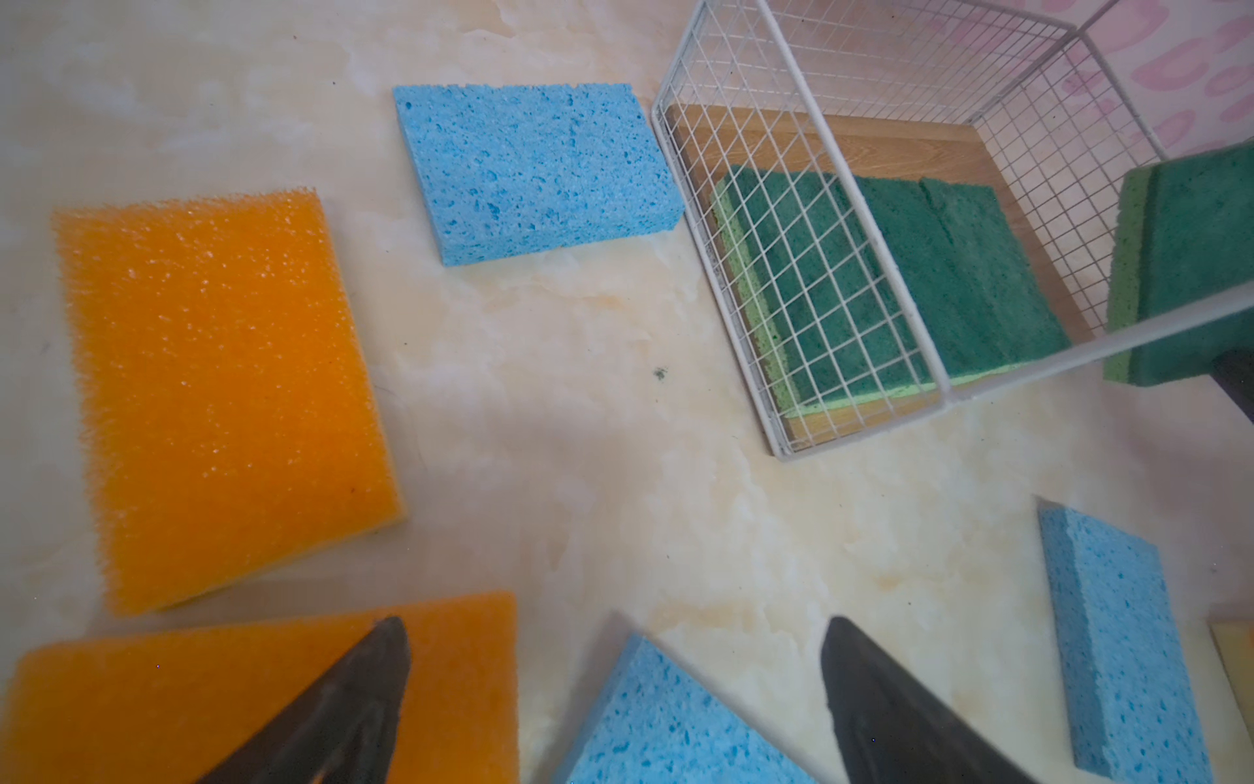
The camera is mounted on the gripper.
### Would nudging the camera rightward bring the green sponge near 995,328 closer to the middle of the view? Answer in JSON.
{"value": "yes"}

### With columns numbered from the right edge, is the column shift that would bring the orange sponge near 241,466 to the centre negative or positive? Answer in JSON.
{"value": "negative"}

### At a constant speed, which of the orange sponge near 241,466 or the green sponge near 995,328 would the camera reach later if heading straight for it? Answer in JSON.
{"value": "the green sponge"}

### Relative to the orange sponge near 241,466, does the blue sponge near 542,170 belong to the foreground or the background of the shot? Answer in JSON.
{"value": "the background"}

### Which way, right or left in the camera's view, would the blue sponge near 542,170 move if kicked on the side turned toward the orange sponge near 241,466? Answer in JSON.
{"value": "right"}

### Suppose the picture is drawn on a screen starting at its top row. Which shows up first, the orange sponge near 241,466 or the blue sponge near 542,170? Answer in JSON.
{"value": "the blue sponge"}

